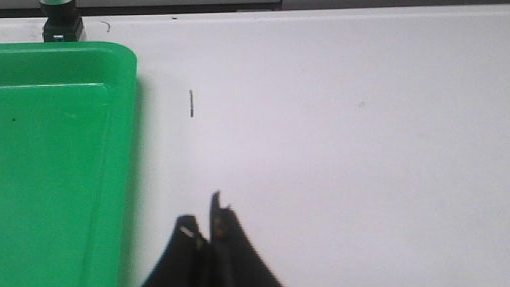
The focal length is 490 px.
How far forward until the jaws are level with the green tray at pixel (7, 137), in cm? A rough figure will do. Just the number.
23
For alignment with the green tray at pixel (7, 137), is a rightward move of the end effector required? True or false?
False
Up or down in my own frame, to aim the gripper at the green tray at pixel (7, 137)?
down
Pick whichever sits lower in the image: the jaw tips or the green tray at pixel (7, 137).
The jaw tips
